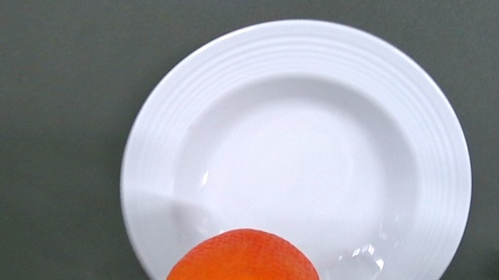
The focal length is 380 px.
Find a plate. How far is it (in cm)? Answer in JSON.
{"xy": [300, 130], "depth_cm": 25.2}
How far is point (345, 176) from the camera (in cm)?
26.0
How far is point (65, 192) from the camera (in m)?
0.28
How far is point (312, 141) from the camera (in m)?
0.25
